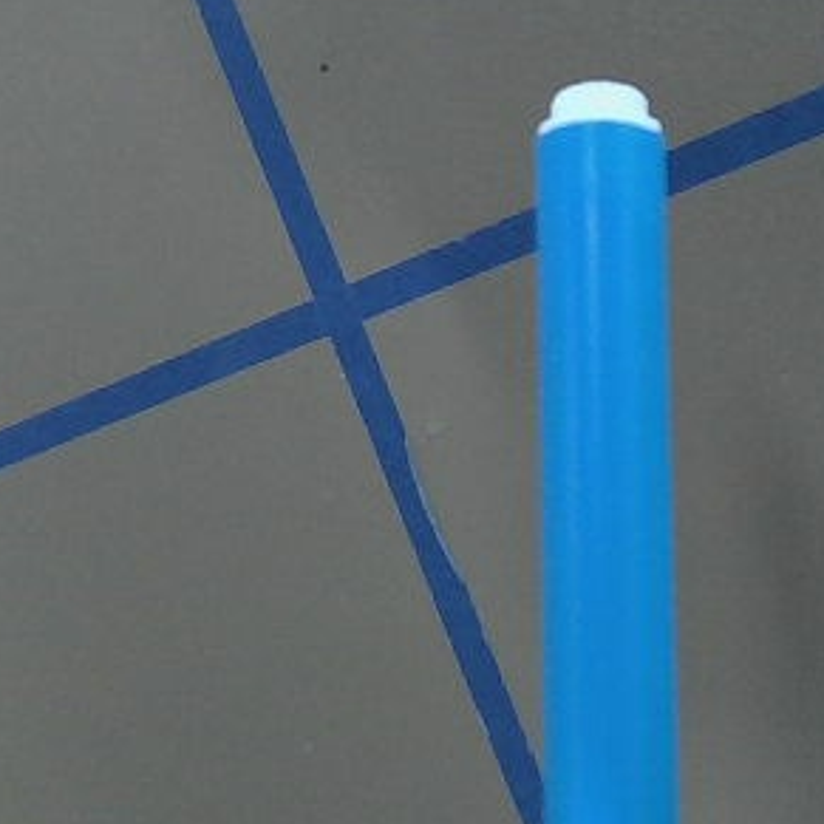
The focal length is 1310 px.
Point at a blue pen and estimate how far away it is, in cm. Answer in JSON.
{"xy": [601, 157], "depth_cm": 15.0}
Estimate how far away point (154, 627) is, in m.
0.358
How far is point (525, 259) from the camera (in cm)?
31.7
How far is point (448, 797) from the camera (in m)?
0.339
